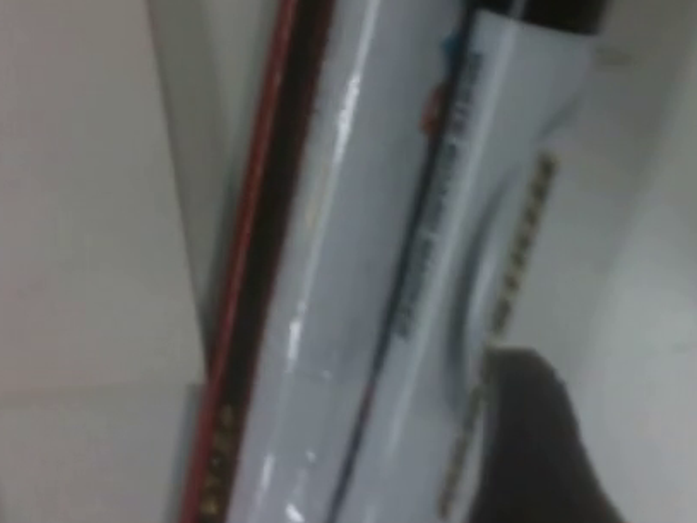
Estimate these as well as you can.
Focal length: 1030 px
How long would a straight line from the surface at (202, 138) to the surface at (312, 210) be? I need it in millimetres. roughly 21 mm
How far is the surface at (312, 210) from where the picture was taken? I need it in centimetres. roughly 13.5 cm
